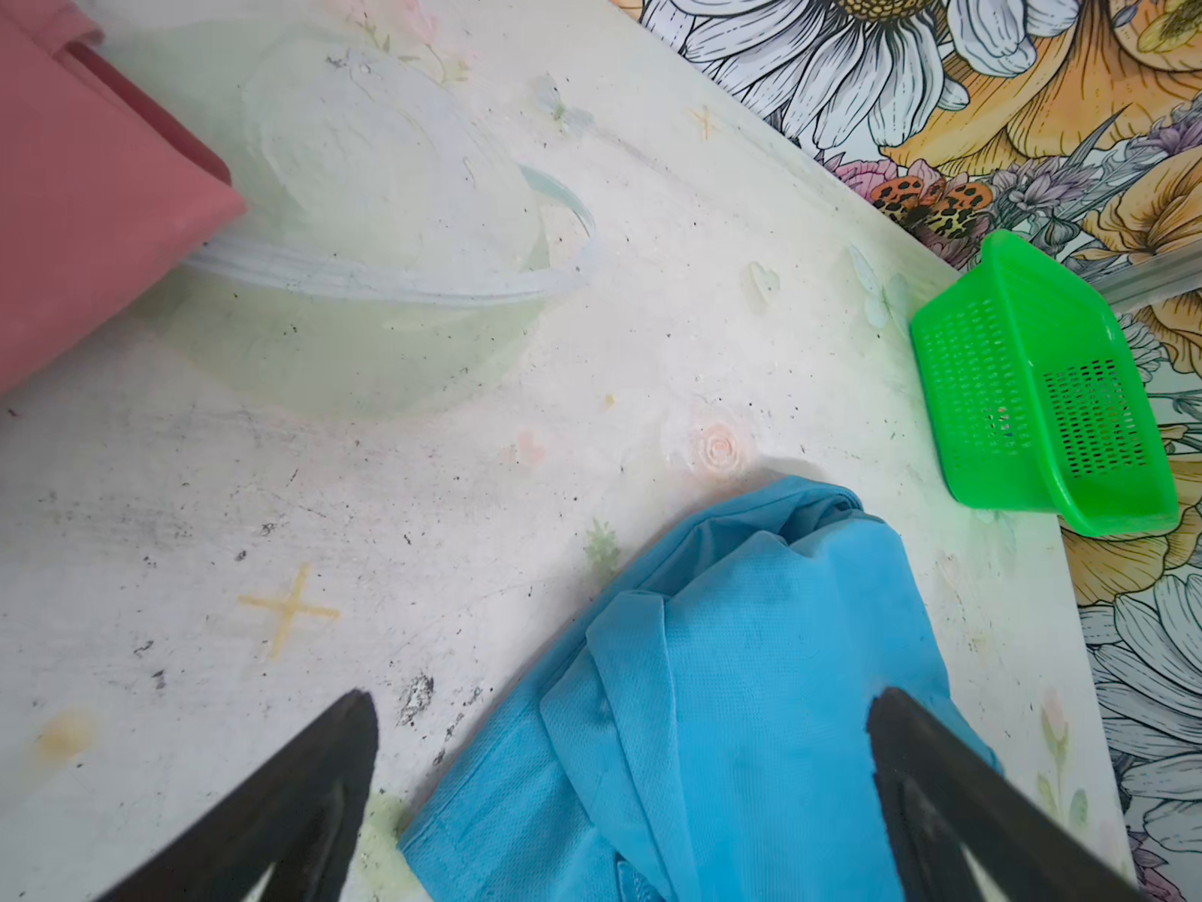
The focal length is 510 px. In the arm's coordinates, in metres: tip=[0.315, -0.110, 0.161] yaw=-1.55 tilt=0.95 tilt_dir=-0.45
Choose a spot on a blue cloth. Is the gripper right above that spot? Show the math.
Blue cloth: at (666, 768)
Where the gripper would land: (429, 675)
Gap right in the image ≈ 0.086 m
Gap up in the image ≈ -0.034 m
Image right, in the arm's axes = (cos(yaw), sin(yaw)) = (cos(-1.55), sin(-1.55)) = (0.021, -1.000)
Image up, in the arm's axes = (-sin(yaw), cos(yaw)) = (1.000, 0.021)
Move = gap right · image right + gap up · image up = 0.086 · (0.021, -1.000) + (-0.034) · (1.000, 0.021) = (-0.032, -0.087) m
Target = tip + move = (0.315, -0.110) + (-0.032, -0.087) = (0.283, -0.197) m
Length of the move = √((-0.032)² + (-0.087)²) = 0.093 m
Lined up (within 0.02 m)? 0.093 ≥ 0.02, so no
